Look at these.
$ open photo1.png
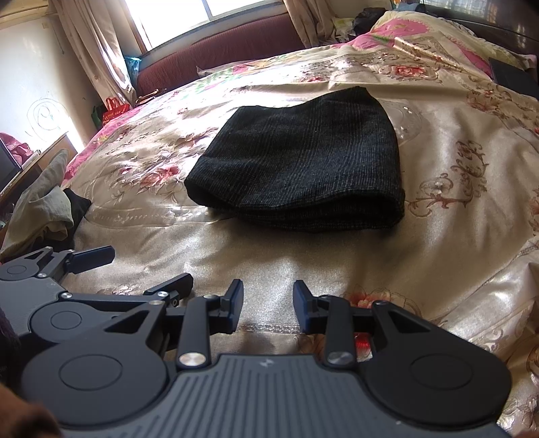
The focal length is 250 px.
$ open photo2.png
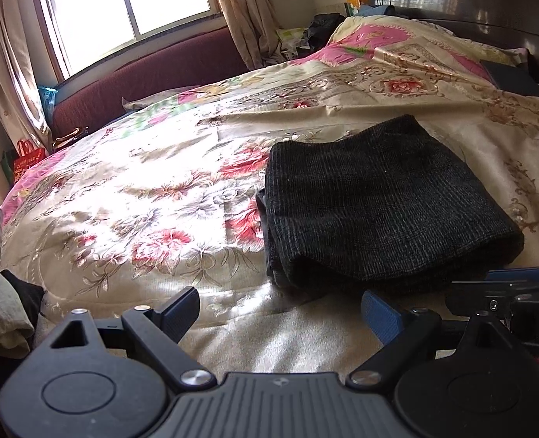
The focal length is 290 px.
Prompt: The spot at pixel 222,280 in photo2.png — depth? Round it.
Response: 0.26 metres.

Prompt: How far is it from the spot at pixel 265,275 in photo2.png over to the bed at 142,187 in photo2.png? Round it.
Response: 0.34 metres.

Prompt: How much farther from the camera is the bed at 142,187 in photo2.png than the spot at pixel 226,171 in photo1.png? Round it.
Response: 0.24 metres.

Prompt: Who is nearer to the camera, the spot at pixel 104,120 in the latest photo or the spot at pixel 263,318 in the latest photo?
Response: The spot at pixel 263,318 in the latest photo.

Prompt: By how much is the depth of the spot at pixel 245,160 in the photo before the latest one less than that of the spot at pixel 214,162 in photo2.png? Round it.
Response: 0.21 metres.

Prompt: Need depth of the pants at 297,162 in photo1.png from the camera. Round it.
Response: 0.26 metres.

